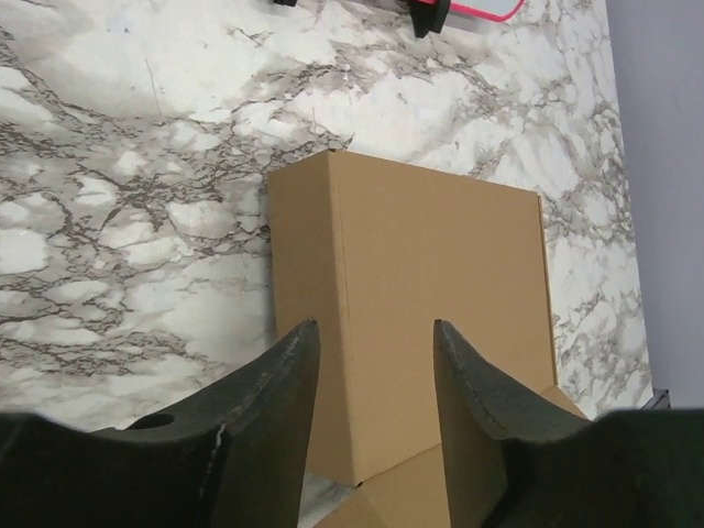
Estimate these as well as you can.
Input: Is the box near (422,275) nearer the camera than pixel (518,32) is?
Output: yes
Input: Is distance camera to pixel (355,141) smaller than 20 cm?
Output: no
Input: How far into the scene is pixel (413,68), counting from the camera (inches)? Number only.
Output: 16.7
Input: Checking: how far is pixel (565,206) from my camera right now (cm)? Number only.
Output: 59.7
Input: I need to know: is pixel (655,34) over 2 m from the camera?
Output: no
